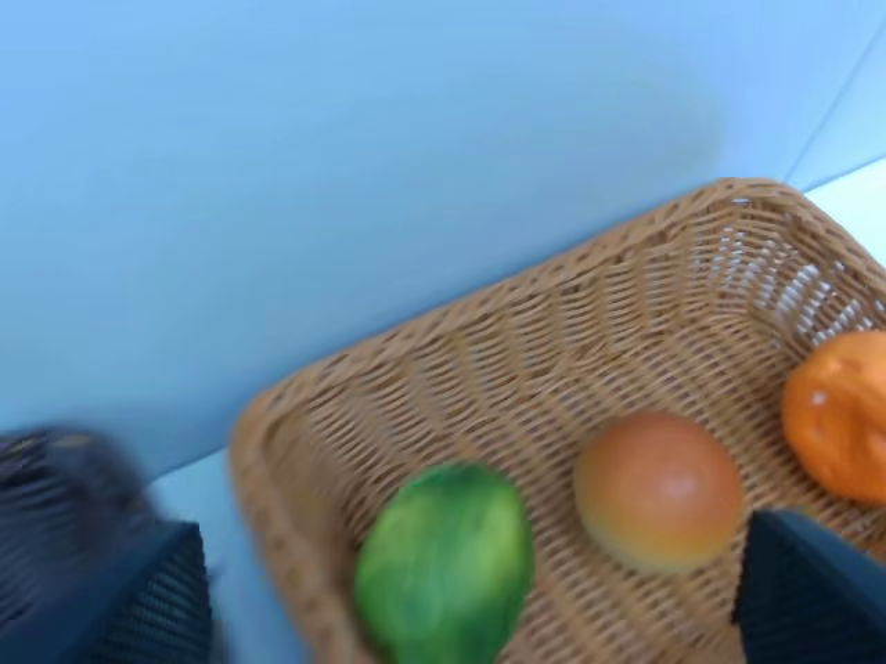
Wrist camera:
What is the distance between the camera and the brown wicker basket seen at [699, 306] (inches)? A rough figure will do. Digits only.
17
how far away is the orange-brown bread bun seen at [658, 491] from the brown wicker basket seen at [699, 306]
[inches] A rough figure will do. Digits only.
5
